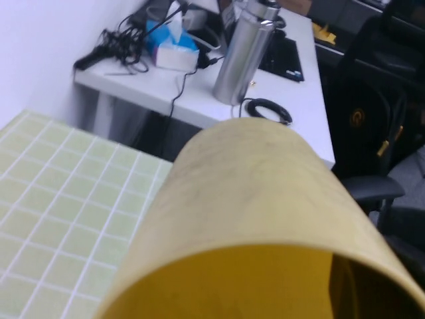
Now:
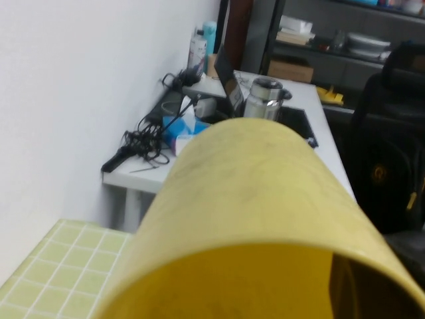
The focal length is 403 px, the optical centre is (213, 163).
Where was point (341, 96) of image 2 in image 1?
[334, 36]
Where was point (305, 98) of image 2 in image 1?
[299, 30]
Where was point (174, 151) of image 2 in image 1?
[154, 59]
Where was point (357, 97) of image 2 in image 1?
[349, 40]
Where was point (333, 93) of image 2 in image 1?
[327, 32]
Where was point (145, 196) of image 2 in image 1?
[119, 103]
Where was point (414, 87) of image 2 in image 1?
[410, 36]
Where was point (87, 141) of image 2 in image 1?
[62, 30]
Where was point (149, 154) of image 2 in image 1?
[128, 59]
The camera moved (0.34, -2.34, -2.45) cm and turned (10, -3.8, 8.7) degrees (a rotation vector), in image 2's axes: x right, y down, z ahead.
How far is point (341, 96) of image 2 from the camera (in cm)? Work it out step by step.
Match in image 1: (334, 36)
Lens distortion: small
Without the rotation = (334, 36) rotated by (-10, 3.8, -8.7) degrees = (343, 90)
Shift in y = 90 - 96 = -6 px, too small to triangulate
Estimated depth ≈ 218.5 cm
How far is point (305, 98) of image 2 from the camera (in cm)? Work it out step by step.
Match in image 1: (299, 30)
Lens distortion: small
Without the rotation = (299, 30) rotated by (-10, 3.8, -8.7) degrees = (308, 90)
Shift in y = 90 - 98 = -8 px, too small to triangulate
Estimated depth ≈ 163.2 cm
